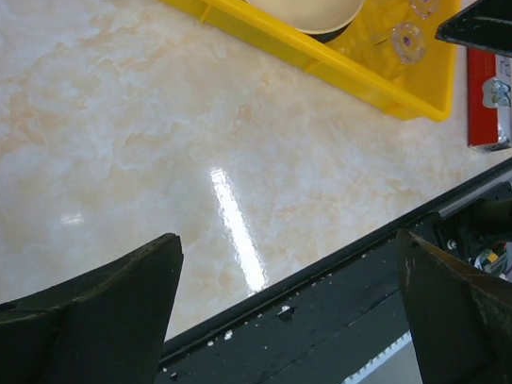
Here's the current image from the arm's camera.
range to the cream plate near (316, 0) from gripper tips ... 36.5 cm
